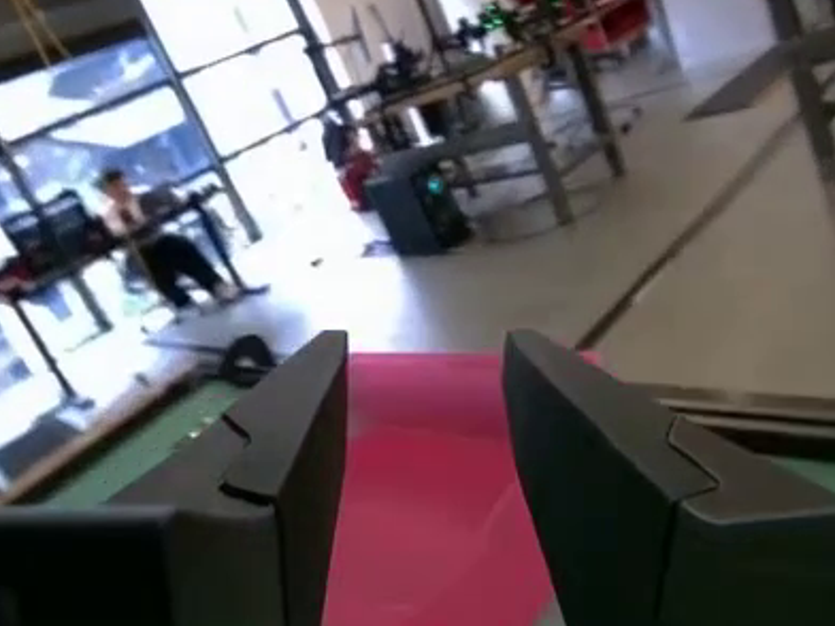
Am I, at my fingertips, closer than 0.8 metres to the pink tray @ 431,456? Answer yes or no. Yes
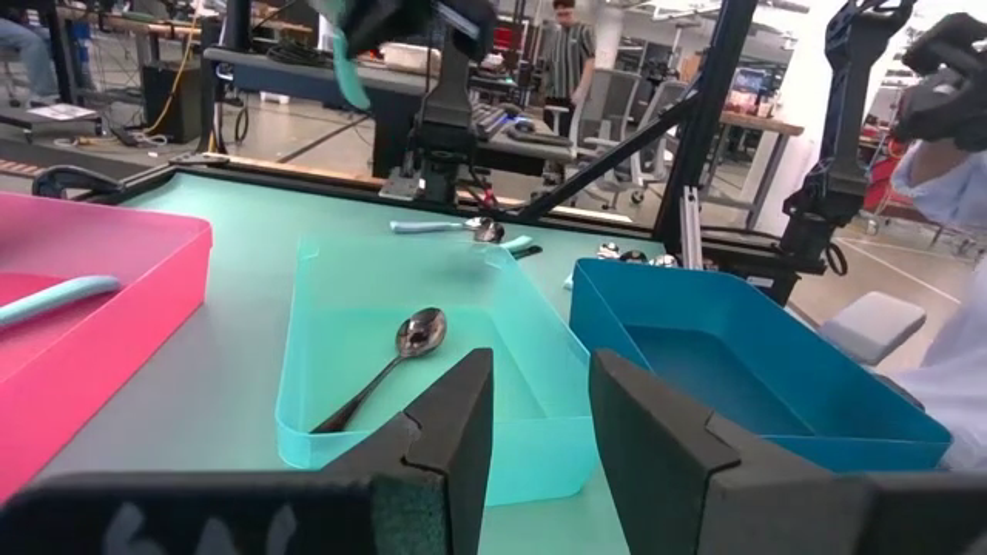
Am I, at my fingertips, closer than 0.2 metres to the dark-handled spoon @ 421,330? Answer yes or no. No
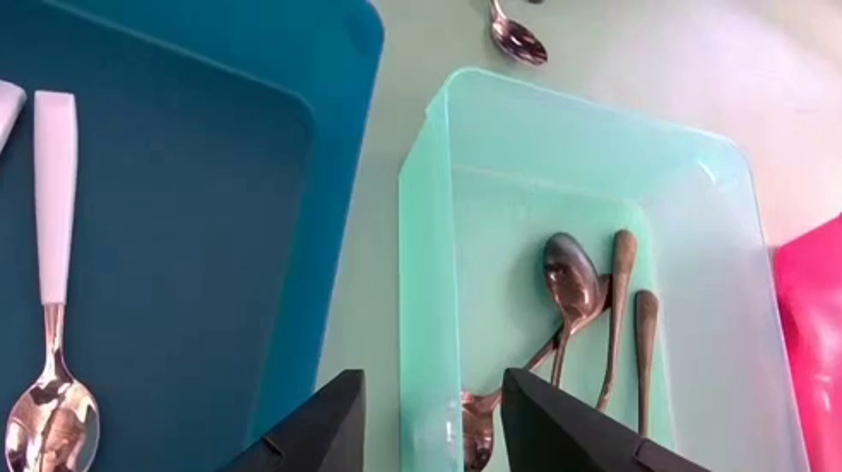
Am I, at my fingertips, closer than 0.17 metres to the mint tray @ 601,171? Answer yes or no. No
